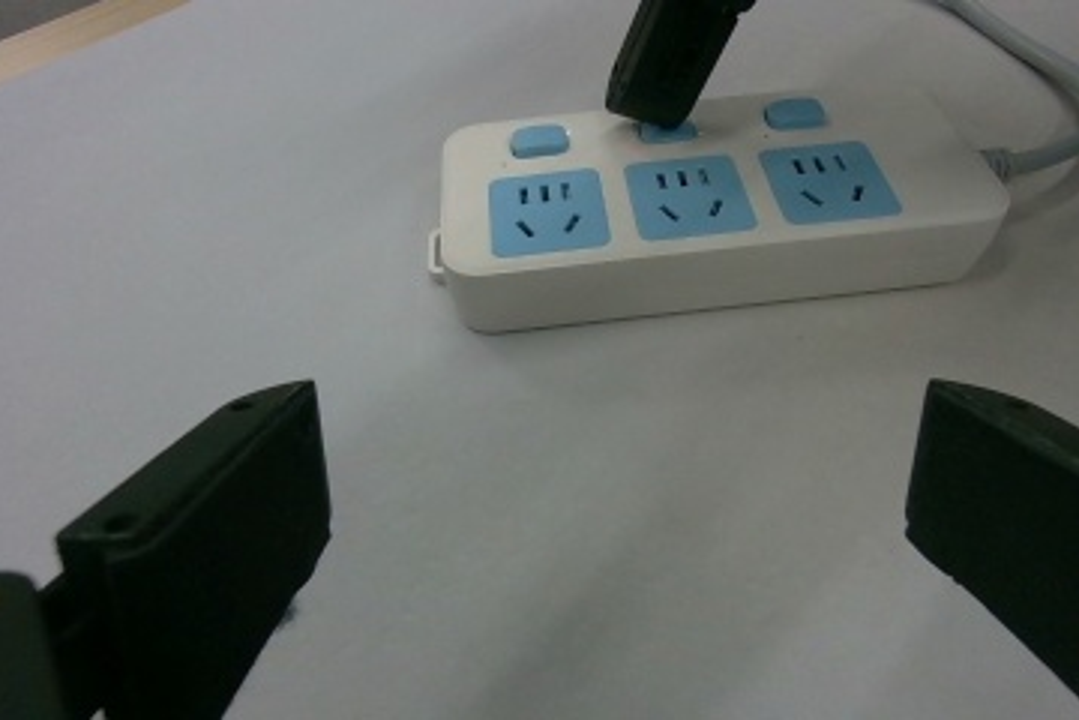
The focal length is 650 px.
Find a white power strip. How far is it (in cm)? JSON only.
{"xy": [810, 193], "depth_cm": 18.9}
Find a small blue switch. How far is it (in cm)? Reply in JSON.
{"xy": [538, 142], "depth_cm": 20.7}
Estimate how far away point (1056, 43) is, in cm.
27.9
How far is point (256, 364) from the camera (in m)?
0.202
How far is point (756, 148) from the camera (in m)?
0.202
